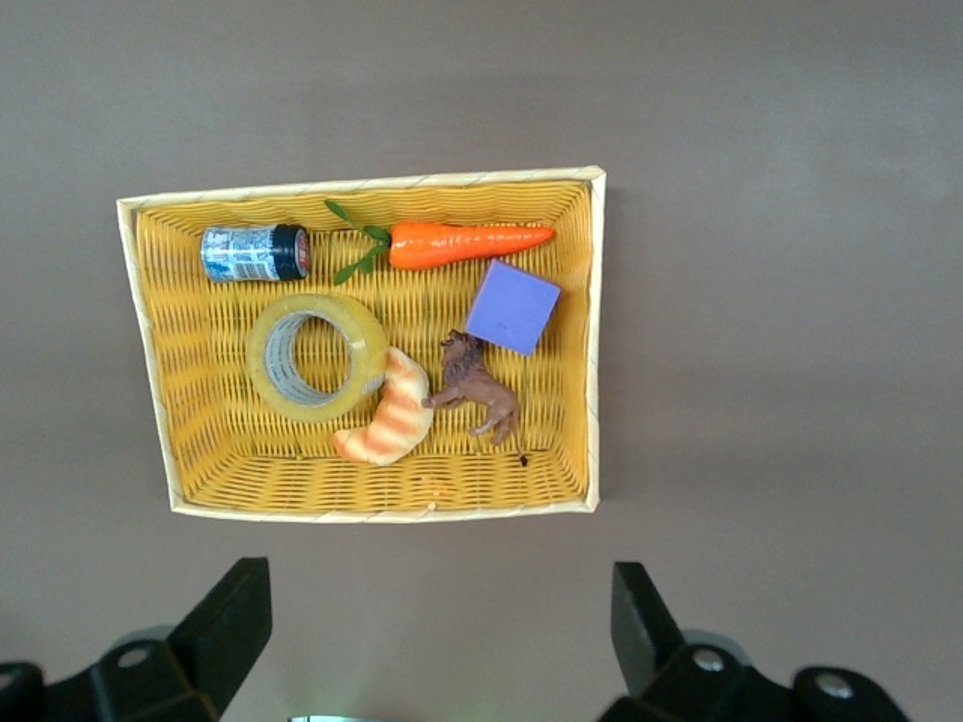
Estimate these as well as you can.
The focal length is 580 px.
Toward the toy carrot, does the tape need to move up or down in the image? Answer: up
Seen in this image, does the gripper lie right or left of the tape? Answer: right
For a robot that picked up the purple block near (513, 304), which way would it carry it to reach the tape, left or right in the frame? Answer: left
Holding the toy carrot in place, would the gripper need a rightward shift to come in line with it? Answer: no
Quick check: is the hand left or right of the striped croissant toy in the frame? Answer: right
